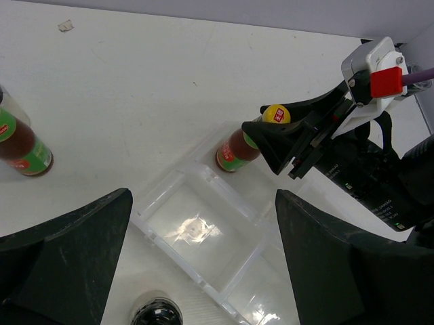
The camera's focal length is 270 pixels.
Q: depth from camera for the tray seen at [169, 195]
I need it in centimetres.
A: 43.5
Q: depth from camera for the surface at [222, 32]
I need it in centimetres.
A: 59.6
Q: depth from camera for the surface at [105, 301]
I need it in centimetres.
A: 11.8
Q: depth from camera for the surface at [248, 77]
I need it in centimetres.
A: 57.3
